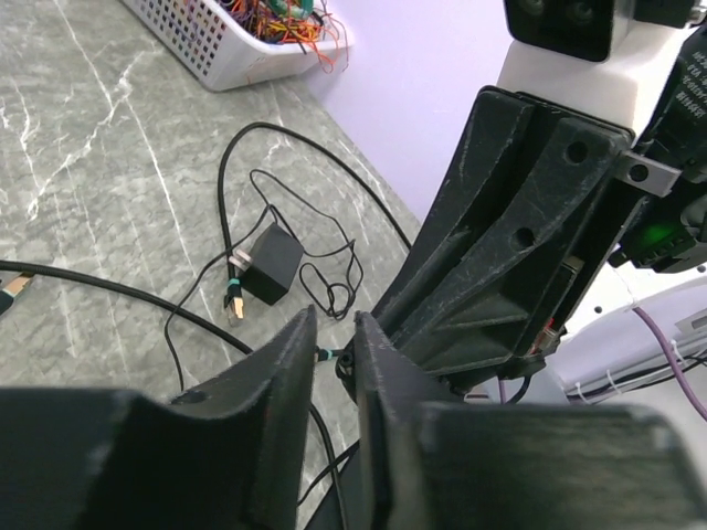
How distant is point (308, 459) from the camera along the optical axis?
0.351 metres

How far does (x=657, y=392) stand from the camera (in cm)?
72.9

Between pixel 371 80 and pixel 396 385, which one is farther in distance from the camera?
pixel 371 80

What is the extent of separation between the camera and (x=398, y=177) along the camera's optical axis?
30.99 inches

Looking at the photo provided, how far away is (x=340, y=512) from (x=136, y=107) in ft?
1.422

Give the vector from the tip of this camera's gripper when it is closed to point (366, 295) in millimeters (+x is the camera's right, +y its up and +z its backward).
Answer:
(23, -16, -380)

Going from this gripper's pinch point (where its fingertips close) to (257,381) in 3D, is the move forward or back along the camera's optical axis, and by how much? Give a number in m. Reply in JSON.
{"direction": "back", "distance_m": 0.065}

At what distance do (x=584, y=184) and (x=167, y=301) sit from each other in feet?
0.997

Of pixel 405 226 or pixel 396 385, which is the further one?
pixel 405 226

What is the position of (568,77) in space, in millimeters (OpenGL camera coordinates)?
(78, 69, -155)

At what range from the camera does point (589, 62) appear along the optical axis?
15.0 centimetres

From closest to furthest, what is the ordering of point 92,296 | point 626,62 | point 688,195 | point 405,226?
1. point 626,62
2. point 688,195
3. point 92,296
4. point 405,226

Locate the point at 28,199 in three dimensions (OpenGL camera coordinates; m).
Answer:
(-0.239, 0.051, -0.316)

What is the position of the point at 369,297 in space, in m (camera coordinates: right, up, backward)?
(0.022, -0.036, -0.530)

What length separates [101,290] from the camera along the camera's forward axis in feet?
1.030

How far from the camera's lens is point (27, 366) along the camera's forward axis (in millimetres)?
259

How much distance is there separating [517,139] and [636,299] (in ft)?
1.149

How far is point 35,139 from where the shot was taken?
348 millimetres

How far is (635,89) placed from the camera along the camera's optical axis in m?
0.144

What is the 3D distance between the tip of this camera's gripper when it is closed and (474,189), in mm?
71

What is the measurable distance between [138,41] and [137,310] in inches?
14.47

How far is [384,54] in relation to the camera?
2.378 ft

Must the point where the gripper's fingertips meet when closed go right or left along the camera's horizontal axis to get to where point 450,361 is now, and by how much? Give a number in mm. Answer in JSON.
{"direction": "right", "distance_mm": 46}

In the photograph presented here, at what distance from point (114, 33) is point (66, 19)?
48 millimetres

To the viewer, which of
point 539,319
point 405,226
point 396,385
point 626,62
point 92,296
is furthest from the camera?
point 405,226

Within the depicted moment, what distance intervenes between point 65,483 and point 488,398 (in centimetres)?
60.6

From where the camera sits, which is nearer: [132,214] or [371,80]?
[132,214]
